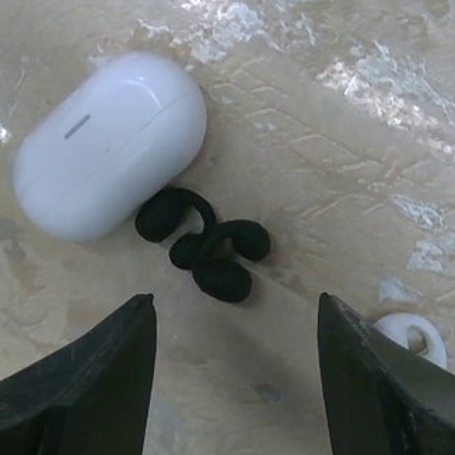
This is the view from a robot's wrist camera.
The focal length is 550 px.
Query: What's the real length of the white pill-shaped charging case near (115, 142), longest dimension in millimetres? Answer in JSON.
Result: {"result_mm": 65}
Query: Can you estimate how wide the white pill-shaped charging case near (115, 142) actually is in millimetres? Answer in JSON.
Result: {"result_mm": 37}
Query: Estimate depth: the glossy black earbud near (221, 277). (Unit: millimetres) Answer in JSON.
Result: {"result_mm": 175}
